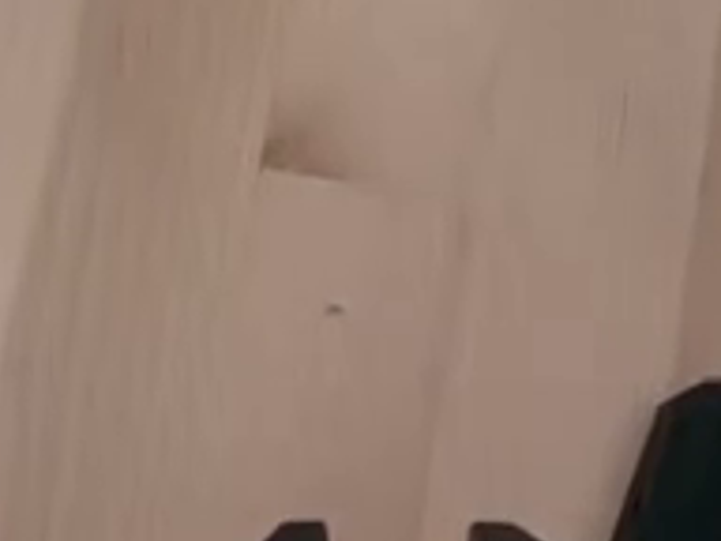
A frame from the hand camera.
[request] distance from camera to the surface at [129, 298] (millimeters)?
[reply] 263 millimeters
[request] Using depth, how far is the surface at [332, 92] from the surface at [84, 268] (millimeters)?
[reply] 68 millimeters
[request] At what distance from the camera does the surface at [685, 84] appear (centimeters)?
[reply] 27.8 centimeters
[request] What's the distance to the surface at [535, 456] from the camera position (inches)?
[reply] 10.1 inches
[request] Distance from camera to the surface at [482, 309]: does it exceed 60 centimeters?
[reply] No
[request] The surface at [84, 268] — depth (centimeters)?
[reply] 26.4 centimeters
